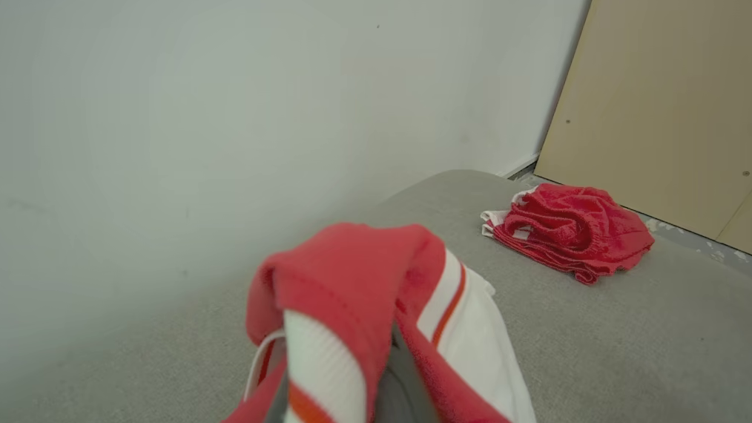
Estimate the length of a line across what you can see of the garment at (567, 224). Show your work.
True size ≈ 15.3 cm
Opposite edges: (513, 198), (640, 259)
Size in pixels = √((640 − 513)² + (259 − 198)²) = 141 px
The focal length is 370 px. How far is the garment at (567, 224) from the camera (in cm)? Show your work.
Distance from the camera = focal length × true size ÷ size in pixels = 370 × 15.3 ÷ 141 = 40.1 cm
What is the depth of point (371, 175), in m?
0.752
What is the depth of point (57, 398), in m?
0.286
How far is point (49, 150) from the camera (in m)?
0.370
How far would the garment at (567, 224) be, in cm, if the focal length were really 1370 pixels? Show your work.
Distance from the camera = focal length × true size ÷ size in pixels = 1370 × 15.3 ÷ 141 = 148.7 cm
